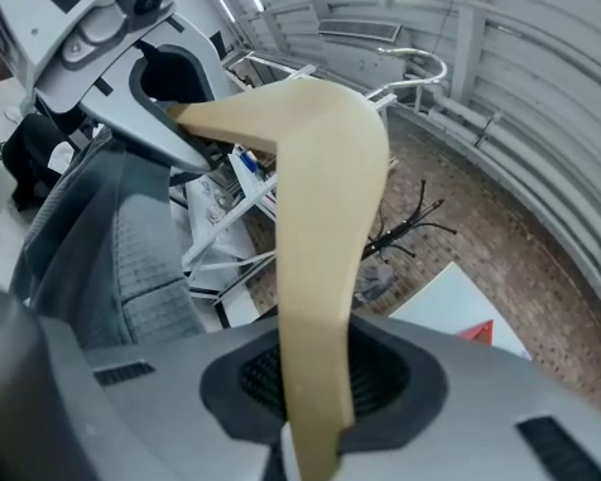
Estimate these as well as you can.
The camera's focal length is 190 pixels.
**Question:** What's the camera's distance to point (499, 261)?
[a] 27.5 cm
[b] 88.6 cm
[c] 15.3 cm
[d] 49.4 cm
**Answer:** b

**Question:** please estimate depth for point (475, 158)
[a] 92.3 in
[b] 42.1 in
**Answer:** b

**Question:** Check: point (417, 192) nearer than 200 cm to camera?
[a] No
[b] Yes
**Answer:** b

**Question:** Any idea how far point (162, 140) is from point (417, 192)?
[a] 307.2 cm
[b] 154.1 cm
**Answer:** b

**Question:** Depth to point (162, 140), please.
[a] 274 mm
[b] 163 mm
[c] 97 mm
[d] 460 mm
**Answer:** c

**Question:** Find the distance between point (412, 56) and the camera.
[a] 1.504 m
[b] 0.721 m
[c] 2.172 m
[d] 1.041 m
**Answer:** d

